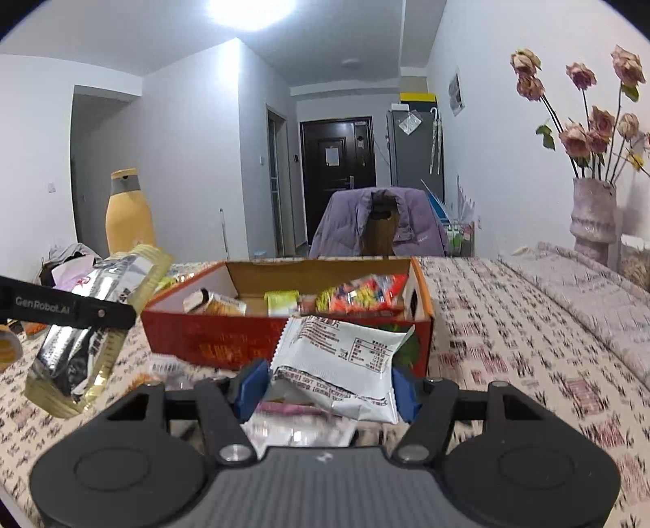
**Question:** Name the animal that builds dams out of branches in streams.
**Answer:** The beaver

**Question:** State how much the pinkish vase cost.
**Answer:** Can't tell from the photo.

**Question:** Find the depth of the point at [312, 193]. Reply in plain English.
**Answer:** From the lens, the point at [312, 193] is about 477.0 centimeters away.

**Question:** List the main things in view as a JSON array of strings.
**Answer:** ["cardboard box", "snack packets", "yellow bottle", "vase", "flowers", "patterned tablecloth", "chair", "purple jacket", "door", "refrigerator", "ceiling light", "robot gripper"]

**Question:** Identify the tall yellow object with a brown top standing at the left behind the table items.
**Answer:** It is a plastic bottle.

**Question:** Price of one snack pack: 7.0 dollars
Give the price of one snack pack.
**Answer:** One snack pack costs 7.0 dollars.

